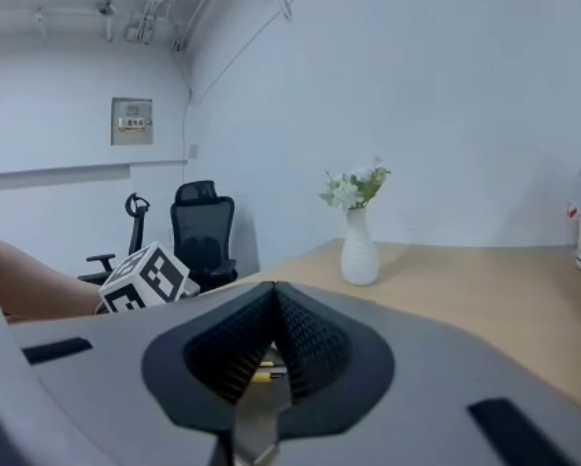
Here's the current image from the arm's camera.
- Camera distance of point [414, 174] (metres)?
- It's roughly 0.69 m from the lens.
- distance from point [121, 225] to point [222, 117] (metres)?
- Close to 1.63 m.
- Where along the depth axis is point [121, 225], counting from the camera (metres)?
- Approximately 1.88 m.
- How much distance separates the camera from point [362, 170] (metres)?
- Around 0.45 m.
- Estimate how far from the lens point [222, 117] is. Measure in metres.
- Approximately 1.56 m.
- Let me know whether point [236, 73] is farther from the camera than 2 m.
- no
